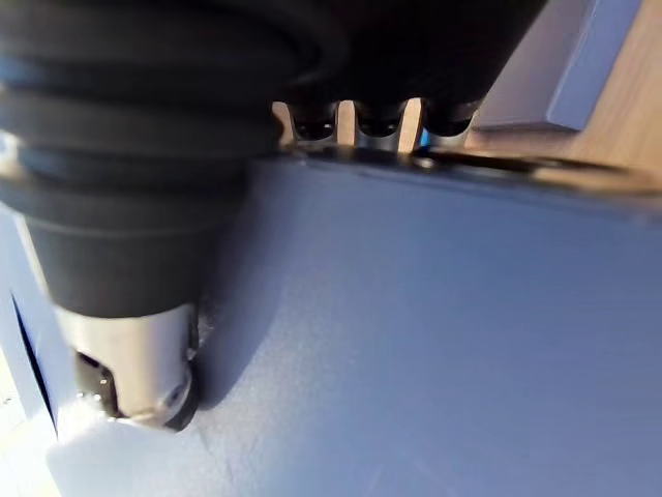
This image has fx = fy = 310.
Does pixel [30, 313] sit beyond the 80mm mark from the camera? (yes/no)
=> yes
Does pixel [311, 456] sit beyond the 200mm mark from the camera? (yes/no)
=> no
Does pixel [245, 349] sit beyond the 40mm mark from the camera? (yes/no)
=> yes
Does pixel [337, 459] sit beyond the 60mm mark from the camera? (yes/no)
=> yes
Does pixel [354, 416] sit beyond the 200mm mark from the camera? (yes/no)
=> no
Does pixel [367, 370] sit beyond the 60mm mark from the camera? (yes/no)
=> yes
